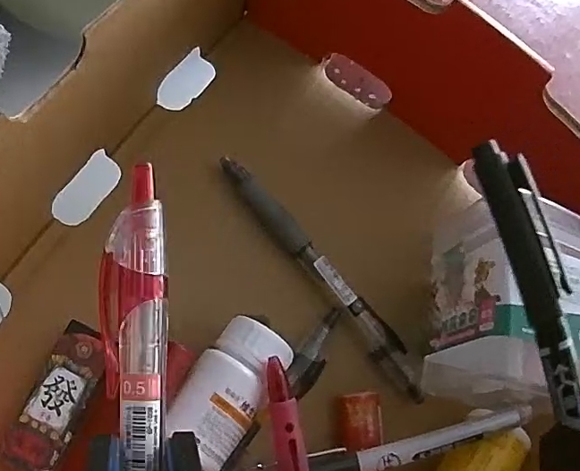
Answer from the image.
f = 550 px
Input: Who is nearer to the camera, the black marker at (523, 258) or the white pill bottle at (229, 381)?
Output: the black marker
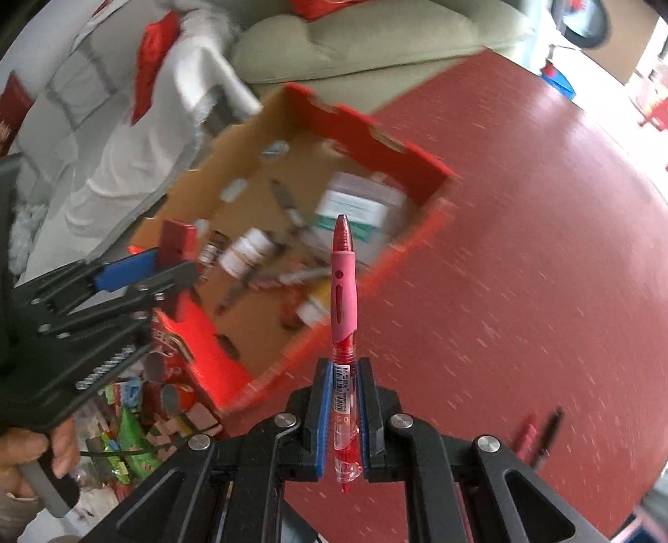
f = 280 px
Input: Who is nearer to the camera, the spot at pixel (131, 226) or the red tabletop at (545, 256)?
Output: the red tabletop at (545, 256)
